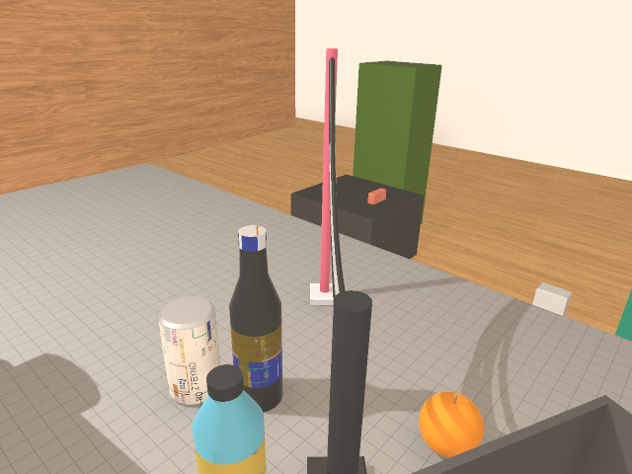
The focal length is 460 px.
The distance of the spot at column 346, row 395 from the can at column 189, row 347 is about 24.4 cm.
The distance from the camera to the can at column 189, row 347 is 52.6 cm.
The offset in depth of the spot at column 43, row 323 relative to the spot at column 242, row 346 is 19.5 cm.
Depth comparison of the spot at column 69, row 213 and the bottle at column 229, row 427: the farther is the spot at column 69, row 213.
A string stretched from the spot at column 437, row 288 to the bottle at column 229, row 427 would measure 54.4 cm.
The spot at column 344, row 303 sits 32.7 cm from the camera.
Of the spot at column 437, row 288 and the spot at column 172, row 196, the one sitting further away is the spot at column 172, row 196.
